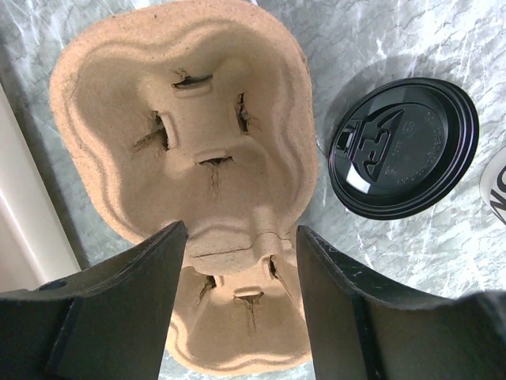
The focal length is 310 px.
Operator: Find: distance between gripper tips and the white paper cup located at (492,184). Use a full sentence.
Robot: Right now, the white paper cup located at (492,184) is 6.9 in from the gripper tips.
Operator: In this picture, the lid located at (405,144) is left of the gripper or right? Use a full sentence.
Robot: With the gripper as reference, the lid located at (405,144) sits to the right.
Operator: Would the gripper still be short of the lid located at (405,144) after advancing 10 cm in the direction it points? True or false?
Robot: False
